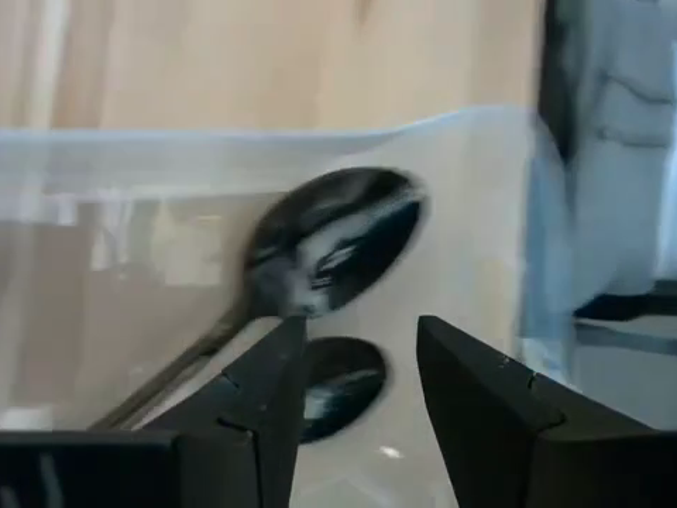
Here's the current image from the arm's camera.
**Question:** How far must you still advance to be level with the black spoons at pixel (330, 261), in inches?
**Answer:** 2.0

